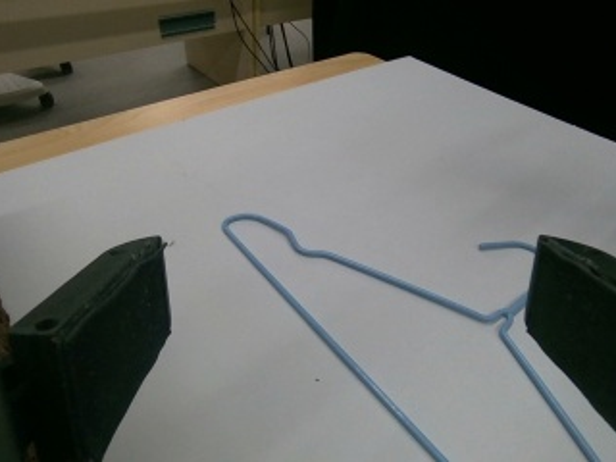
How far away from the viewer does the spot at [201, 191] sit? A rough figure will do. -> 376mm.
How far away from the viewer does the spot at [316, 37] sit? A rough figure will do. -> 1430mm.
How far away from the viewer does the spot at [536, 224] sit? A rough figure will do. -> 373mm.
